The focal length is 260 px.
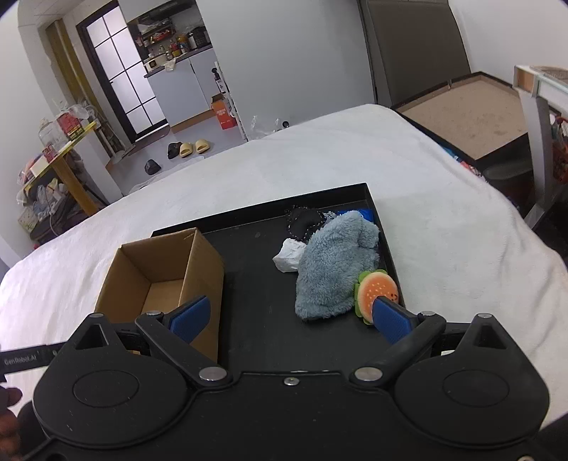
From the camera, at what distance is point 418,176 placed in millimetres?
415

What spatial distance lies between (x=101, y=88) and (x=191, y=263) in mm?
3266

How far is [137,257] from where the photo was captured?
36.0cm

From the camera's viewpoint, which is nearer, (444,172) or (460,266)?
(460,266)

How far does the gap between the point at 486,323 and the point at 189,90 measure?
2.74 metres

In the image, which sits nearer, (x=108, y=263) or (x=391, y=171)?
(x=391, y=171)

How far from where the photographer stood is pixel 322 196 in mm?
407

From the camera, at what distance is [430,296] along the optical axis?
0.27 metres

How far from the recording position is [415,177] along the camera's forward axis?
0.41 meters

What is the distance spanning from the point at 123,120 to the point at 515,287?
3511 millimetres

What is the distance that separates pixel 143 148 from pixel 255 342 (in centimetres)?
285.2

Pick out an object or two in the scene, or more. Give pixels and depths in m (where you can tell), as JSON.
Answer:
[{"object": "empty cardboard box", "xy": [163, 270], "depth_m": 0.380}, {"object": "fluffy grey-blue cloth", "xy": [334, 262], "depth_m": 0.276}, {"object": "plush burger", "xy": [376, 291]}, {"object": "crumpled white wad", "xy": [289, 257], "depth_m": 0.342}, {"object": "white bed cover", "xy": [444, 199], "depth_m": 0.361}, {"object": "brown board", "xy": [472, 117], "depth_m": 0.504}]

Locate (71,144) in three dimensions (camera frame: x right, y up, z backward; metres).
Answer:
(-0.870, 0.362, -0.733)

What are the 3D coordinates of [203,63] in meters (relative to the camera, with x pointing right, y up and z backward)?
(-0.819, 1.612, -2.005)

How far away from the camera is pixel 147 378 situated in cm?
5.0

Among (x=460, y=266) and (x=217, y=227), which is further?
(x=217, y=227)

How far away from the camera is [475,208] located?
0.33 metres

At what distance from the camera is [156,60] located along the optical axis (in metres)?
1.88
